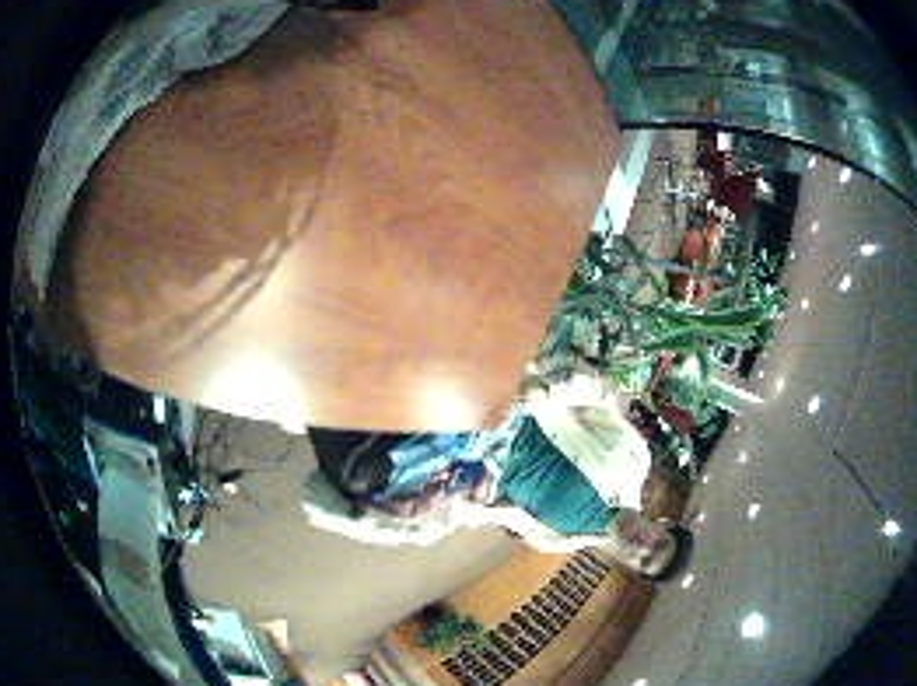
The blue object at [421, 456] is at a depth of 539 mm.
